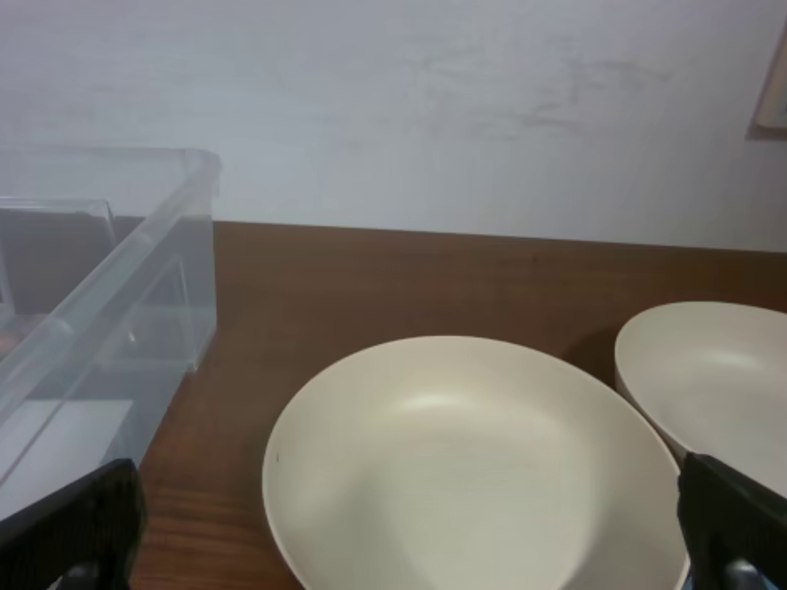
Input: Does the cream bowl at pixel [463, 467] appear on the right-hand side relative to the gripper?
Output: yes
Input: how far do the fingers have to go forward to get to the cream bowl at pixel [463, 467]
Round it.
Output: Around 17 cm to go.
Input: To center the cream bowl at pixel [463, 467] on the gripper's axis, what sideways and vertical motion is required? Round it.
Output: You'd move 4 cm to the right and 15 cm down.
